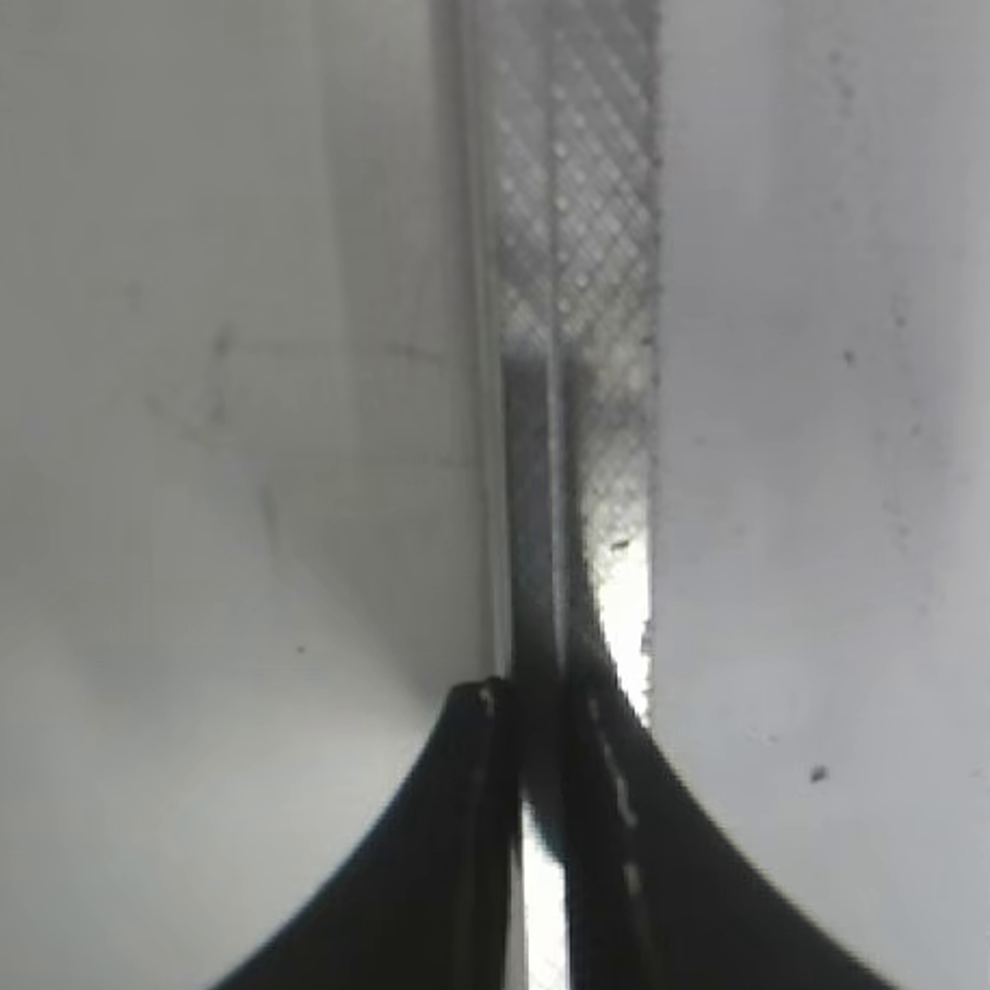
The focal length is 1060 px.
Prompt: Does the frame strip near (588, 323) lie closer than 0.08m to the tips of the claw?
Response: yes

